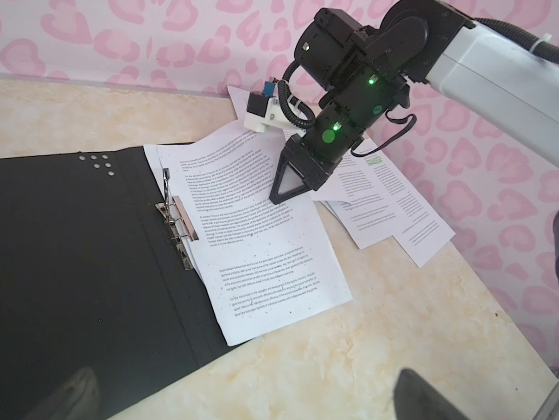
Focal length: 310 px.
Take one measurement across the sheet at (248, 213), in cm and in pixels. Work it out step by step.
Actual span ≈ 34.1 cm
Edge pixels: (217, 130), (290, 323)
Span in pixels = √((290 - 217)² + (323 - 130)²) = 206 px
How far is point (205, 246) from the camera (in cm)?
42.4
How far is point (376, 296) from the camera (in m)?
0.50
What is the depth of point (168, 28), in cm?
54.4
